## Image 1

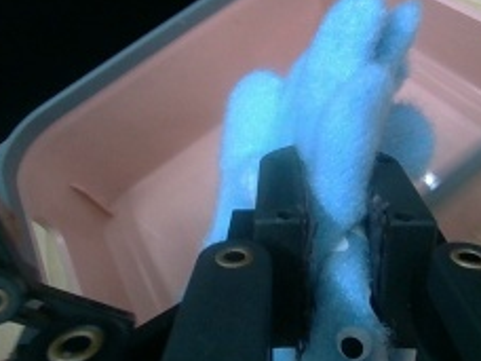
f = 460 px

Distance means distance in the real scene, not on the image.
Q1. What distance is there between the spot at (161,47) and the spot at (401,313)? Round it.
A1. The direct distance between the spot at (161,47) and the spot at (401,313) works out to 24 cm.

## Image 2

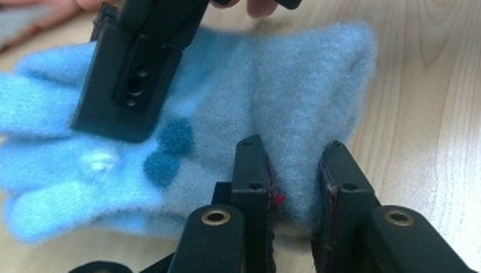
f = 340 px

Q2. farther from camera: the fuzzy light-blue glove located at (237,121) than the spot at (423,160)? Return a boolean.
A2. False

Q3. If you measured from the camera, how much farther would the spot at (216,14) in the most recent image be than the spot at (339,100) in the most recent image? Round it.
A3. The distance from the camera to the spot at (216,14) in the most recent image minus the distance to the spot at (339,100) in the most recent image comes out to 13 cm.

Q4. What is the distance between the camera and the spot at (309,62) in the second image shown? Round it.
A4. From where the picture was taken, the spot at (309,62) in the second image shown is about 10 cm away.

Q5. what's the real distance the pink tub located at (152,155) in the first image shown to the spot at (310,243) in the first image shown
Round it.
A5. In the real scene, the pink tub located at (152,155) in the first image shown and the spot at (310,243) in the first image shown are separated by 26 cm, point to point.

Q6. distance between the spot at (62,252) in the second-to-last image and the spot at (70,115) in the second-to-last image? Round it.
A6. The spot at (62,252) in the second-to-last image and the spot at (70,115) in the second-to-last image are 8 cm apart.

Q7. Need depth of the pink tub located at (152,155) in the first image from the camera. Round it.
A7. The pink tub located at (152,155) in the first image has a depth from the camera of 32 cm.

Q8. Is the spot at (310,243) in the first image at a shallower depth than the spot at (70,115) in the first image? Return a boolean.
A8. True

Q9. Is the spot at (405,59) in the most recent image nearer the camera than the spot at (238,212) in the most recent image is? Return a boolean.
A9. False

